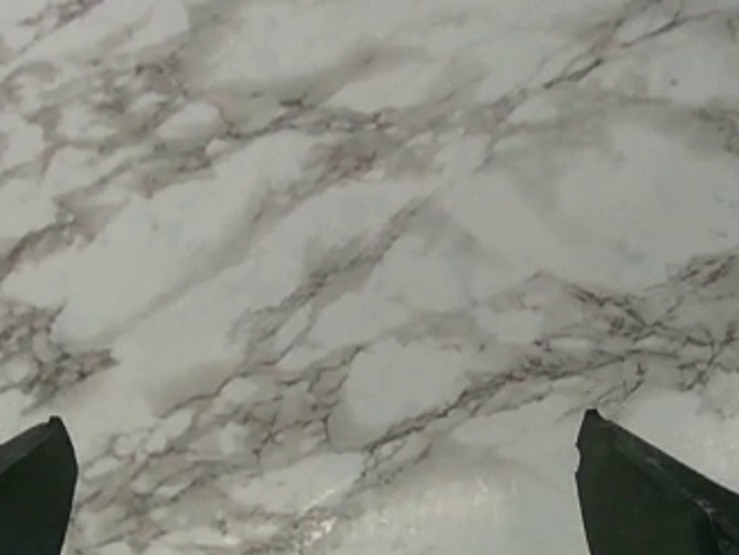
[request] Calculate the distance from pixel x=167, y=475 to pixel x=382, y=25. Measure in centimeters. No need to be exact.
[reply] 28 cm.
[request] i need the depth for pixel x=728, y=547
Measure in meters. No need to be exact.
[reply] 0.09 m.
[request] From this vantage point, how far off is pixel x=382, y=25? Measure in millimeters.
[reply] 502 mm.
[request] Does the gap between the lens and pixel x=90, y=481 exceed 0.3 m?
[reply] Yes.
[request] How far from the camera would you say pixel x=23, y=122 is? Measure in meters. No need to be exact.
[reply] 0.58 m.
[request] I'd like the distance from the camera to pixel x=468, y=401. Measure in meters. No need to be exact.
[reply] 0.43 m.
